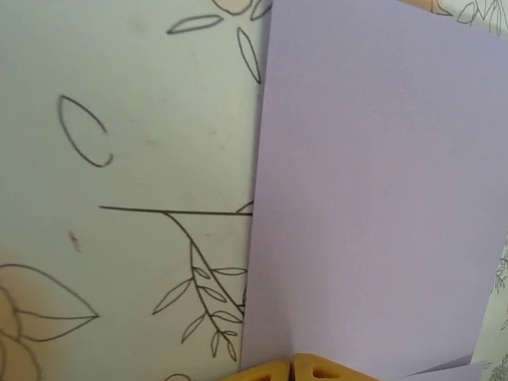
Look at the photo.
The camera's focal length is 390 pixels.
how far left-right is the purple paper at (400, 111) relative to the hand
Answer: right: 27 millimetres
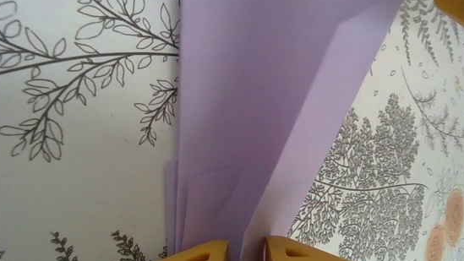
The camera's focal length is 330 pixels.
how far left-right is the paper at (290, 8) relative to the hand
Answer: right: 13 millimetres
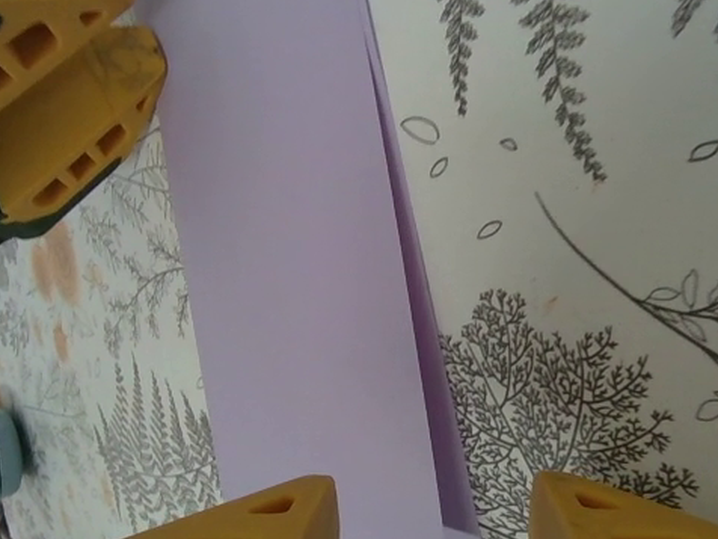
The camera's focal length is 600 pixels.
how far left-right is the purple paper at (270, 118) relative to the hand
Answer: left: 39 millimetres
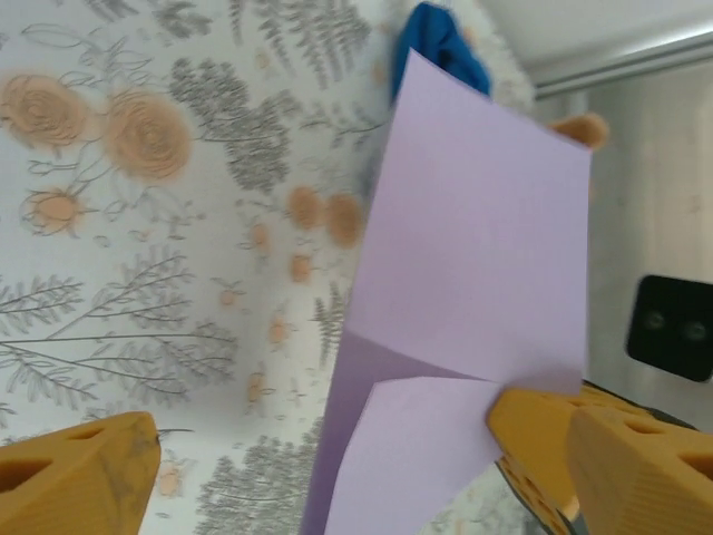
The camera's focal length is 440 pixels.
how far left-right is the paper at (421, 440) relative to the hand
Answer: right: 21 millimetres
